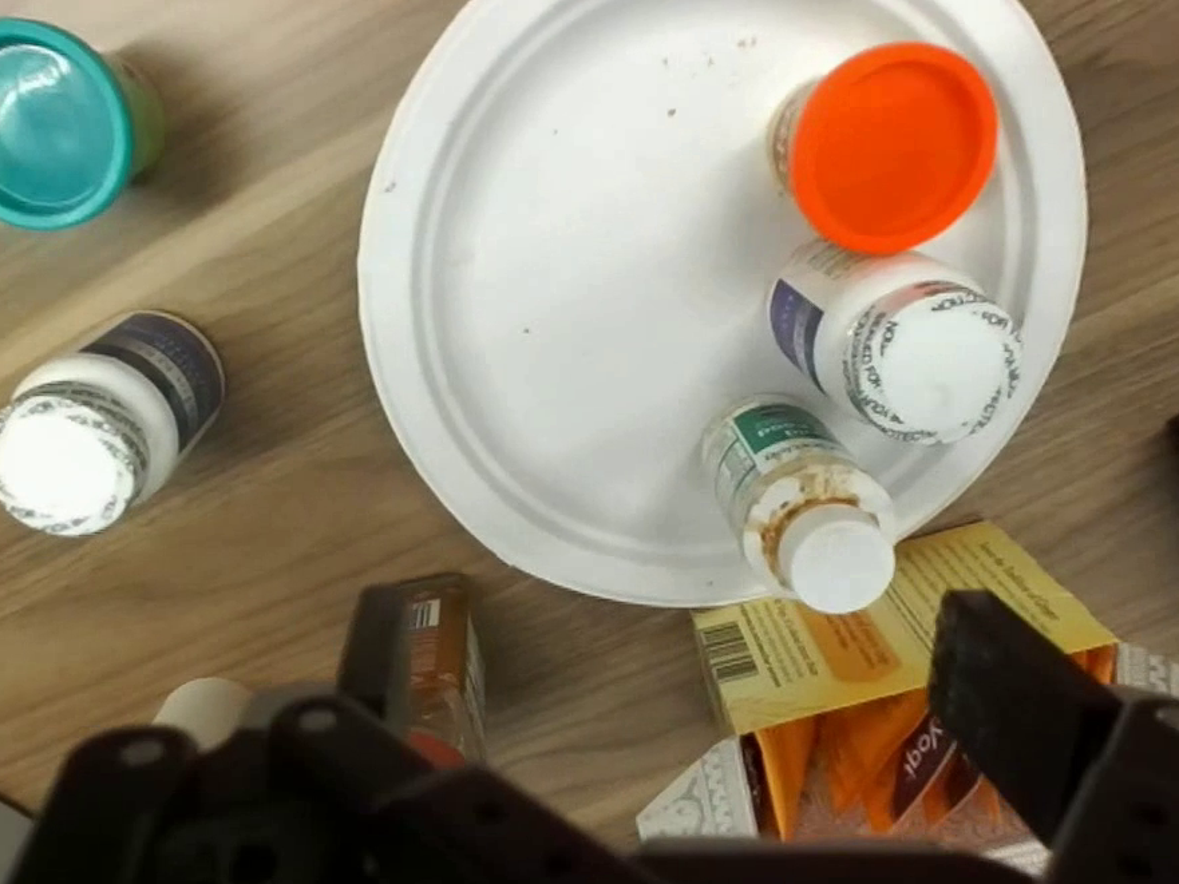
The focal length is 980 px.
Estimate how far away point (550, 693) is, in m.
0.38
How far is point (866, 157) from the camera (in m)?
0.25
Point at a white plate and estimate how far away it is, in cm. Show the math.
Position in the image: (584, 229)
Endpoints: (361, 302), (1073, 302)
Span in pixels = 1073 - 361 = 712 px
Real span ≈ 21.9 cm
Distance from the camera = focal length × real span / span in pixels = 980 × 21.9 / 712 = 30.1 cm
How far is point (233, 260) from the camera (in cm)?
31.7
